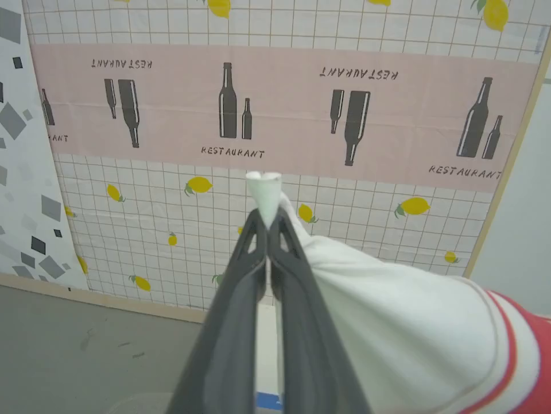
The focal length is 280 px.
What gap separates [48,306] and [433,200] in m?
1.41

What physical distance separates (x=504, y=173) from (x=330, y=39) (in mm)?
536

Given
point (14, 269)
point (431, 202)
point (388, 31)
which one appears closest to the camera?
point (388, 31)

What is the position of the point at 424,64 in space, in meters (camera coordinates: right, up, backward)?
(0.334, 0.319, -0.626)

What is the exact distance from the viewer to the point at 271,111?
690mm

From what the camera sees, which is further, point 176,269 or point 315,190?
point 176,269

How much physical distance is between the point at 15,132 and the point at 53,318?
69.0 cm

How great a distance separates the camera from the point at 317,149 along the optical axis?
72.1 centimetres

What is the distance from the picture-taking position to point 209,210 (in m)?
0.82

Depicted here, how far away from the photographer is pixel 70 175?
0.82 meters

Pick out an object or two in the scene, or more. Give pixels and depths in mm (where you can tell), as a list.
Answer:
- white sleeve (394,310)
- patterned board (233,115): 701 mm

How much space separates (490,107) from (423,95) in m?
0.16

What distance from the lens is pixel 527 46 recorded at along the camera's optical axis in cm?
59.6

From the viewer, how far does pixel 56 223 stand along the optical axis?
0.90 metres

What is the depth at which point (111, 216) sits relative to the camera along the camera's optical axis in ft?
2.84

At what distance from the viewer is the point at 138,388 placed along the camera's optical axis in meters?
0.80

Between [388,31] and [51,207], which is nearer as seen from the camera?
[388,31]

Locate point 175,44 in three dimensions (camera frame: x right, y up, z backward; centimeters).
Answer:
(-24.1, 39.3, -63.9)
